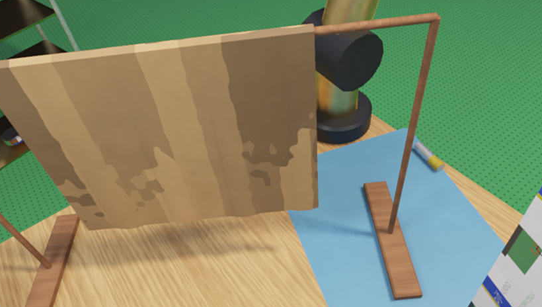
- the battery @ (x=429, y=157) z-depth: 57 cm.
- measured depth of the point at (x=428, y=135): 147 cm.
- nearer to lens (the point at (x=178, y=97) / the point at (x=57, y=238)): The point at (x=178, y=97).
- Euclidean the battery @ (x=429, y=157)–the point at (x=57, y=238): 51 cm.
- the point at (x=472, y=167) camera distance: 136 cm.
